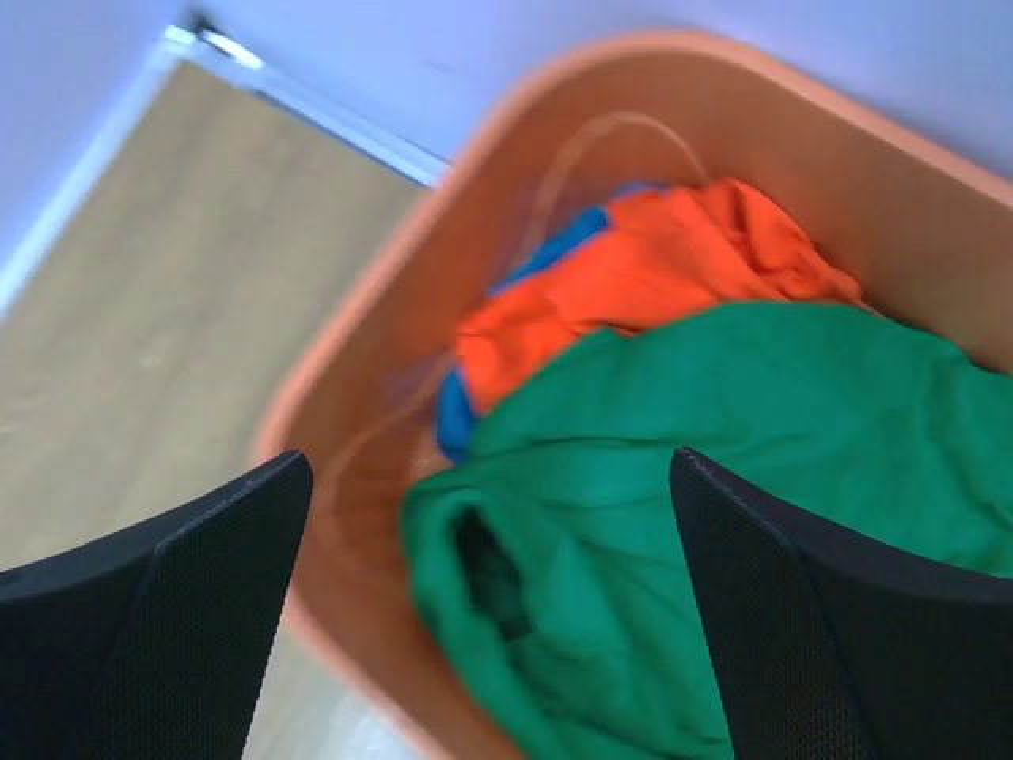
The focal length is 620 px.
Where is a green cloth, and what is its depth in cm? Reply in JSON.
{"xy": [550, 581], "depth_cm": 26.4}
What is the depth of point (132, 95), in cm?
47.7
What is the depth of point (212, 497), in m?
0.113
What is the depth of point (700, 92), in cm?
23.0
